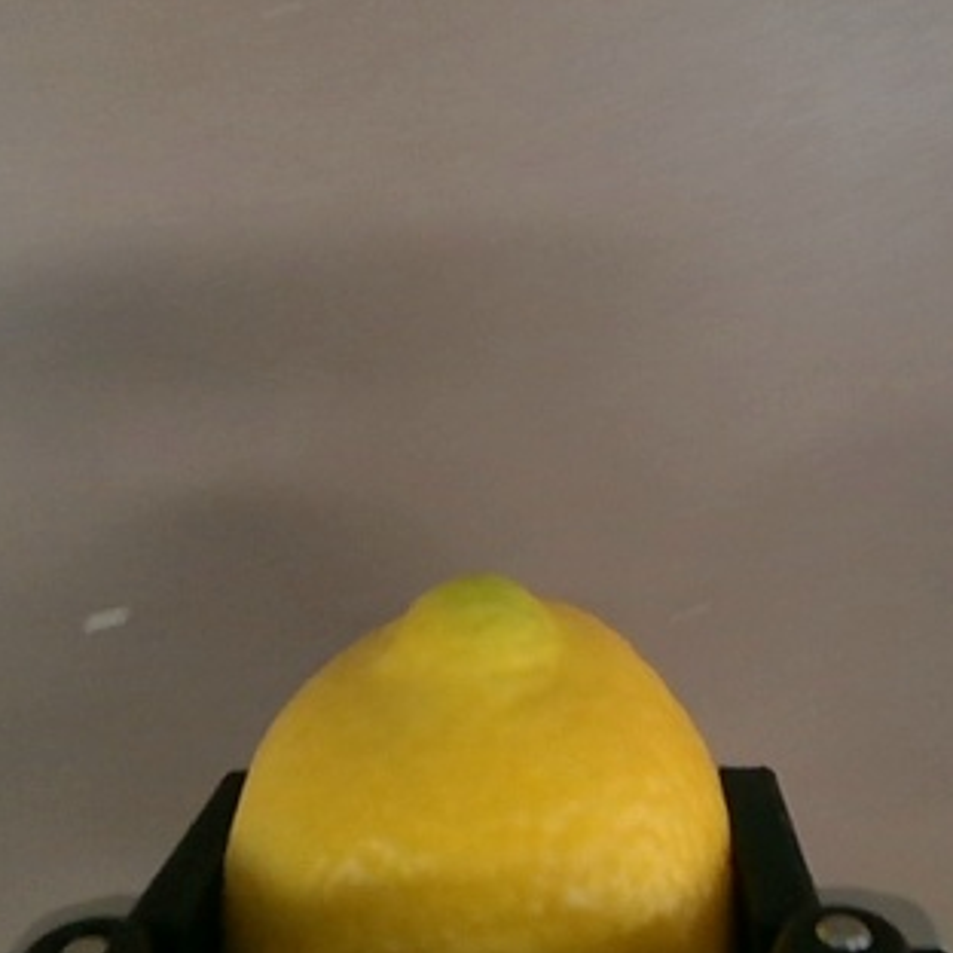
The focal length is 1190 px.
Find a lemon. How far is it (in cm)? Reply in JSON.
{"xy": [478, 881], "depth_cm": 11.6}
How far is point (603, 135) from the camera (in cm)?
24.9
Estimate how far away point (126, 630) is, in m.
0.265
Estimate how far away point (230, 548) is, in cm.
26.2
